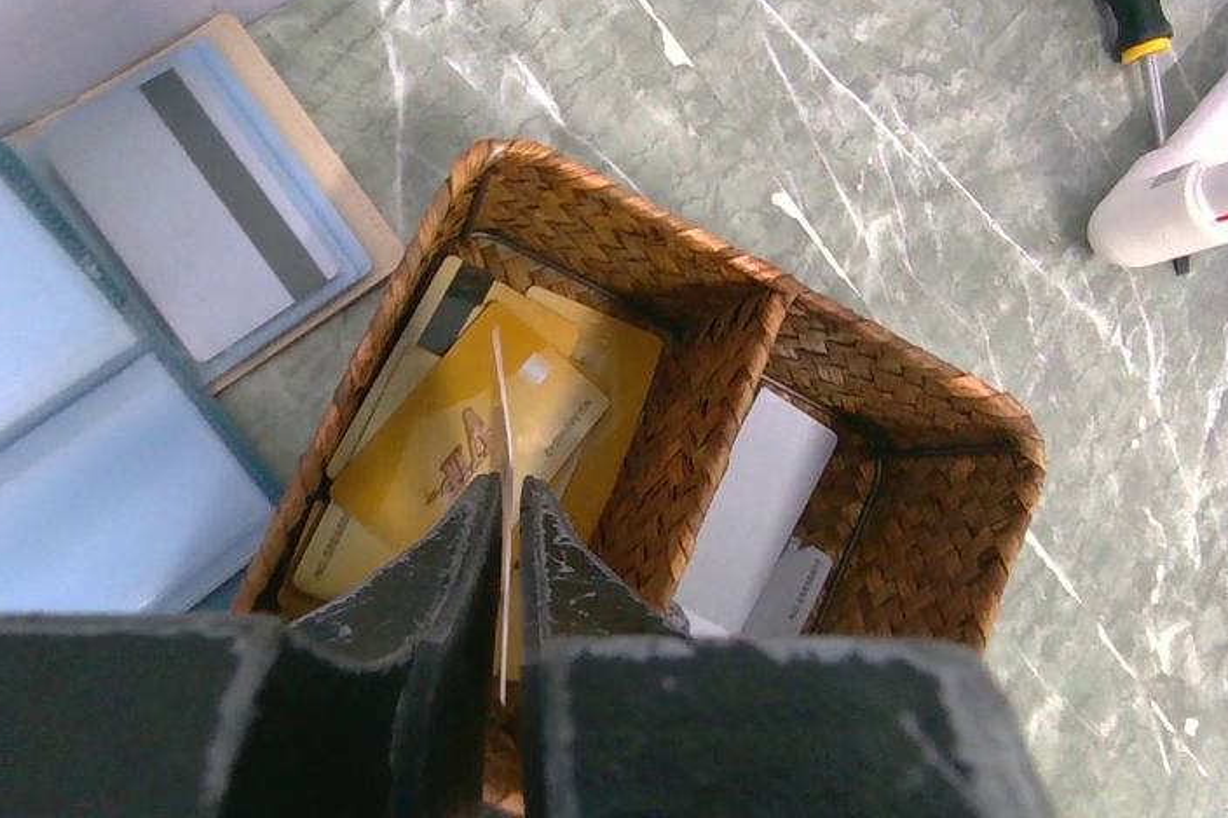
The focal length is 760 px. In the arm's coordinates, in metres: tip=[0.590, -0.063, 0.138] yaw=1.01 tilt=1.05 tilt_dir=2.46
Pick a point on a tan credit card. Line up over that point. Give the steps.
Tan credit card: pixel (422, 456)
Where the gripper would land: (463, 501)
Offset right in the image ≈ -0.014 m
Offset up in the image ≈ 0.015 m
Image right, in the arm's axes = (cos(yaw), sin(yaw)) = (cos(1.01), sin(1.01)) = (0.532, 0.847)
Image up, in the arm's axes = (-sin(yaw), cos(yaw)) = (-0.847, 0.532)
Move = offset right × image right + offset up × image up = -0.014 × (0.532, 0.847) + 0.015 × (-0.847, 0.532) = (-0.020, -0.004) m
Goal = tip + move = (0.590, -0.063) + (-0.020, -0.004) = (0.570, -0.067) m
Length of the move = √((-0.020)² + (-0.004)²) = 0.02040 m
Lined up before moving (within 0.02 m)? 0.02040 ≥ 0.02, so no
